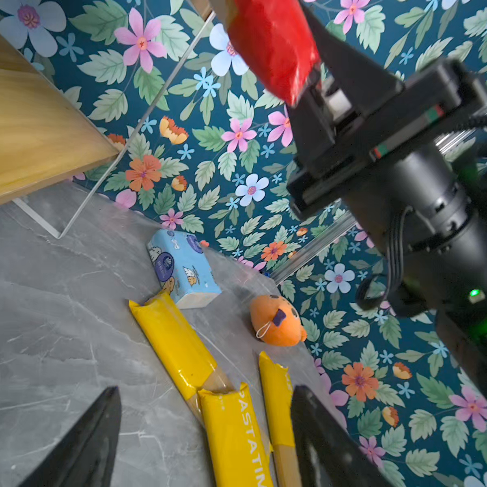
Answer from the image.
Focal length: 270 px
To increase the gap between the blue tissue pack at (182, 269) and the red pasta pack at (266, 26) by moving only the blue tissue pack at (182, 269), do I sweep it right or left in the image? left
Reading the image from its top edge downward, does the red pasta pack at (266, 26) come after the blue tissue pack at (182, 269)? no
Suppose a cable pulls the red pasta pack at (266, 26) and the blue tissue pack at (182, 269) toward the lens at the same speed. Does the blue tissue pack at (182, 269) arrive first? no
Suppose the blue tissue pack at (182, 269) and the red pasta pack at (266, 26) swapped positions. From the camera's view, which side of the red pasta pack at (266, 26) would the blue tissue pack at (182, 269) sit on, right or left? right
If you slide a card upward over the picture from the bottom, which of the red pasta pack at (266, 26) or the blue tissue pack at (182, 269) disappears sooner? the blue tissue pack
